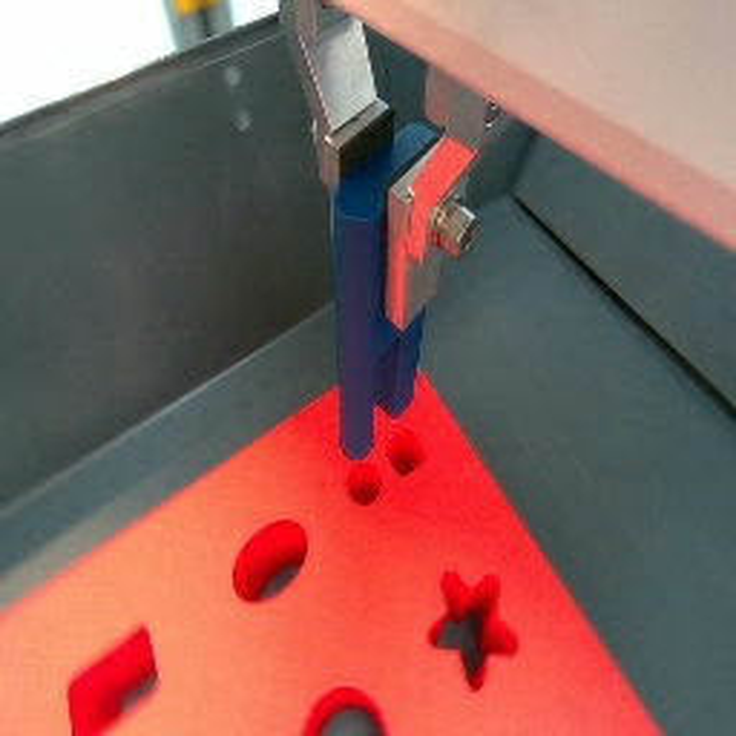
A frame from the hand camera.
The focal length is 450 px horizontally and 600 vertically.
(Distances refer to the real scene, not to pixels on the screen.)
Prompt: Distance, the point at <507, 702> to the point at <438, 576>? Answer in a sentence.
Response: A string stretched from the point at <507, 702> to the point at <438, 576> would measure 4.6 centimetres.

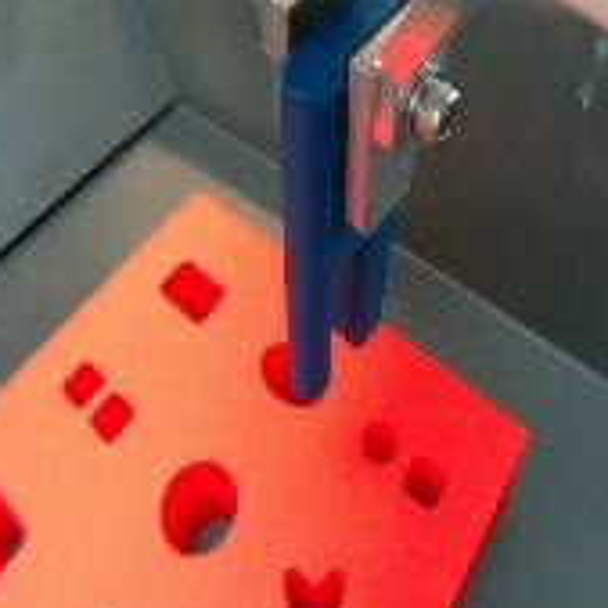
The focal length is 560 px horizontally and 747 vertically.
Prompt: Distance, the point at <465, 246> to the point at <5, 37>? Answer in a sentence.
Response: A string stretched from the point at <465, 246> to the point at <5, 37> would measure 36.6 centimetres.

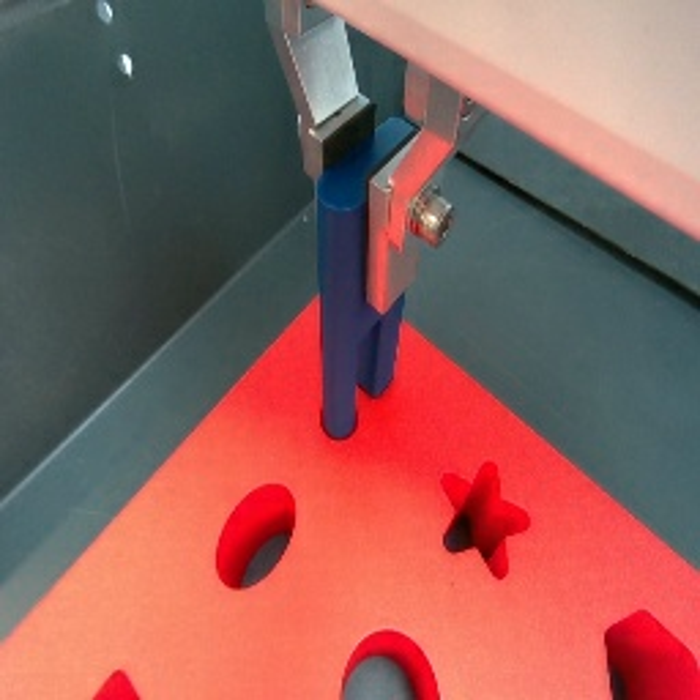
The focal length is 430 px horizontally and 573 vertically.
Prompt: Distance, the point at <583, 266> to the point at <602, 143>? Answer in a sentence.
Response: A string stretched from the point at <583, 266> to the point at <602, 143> would measure 28.7 centimetres.

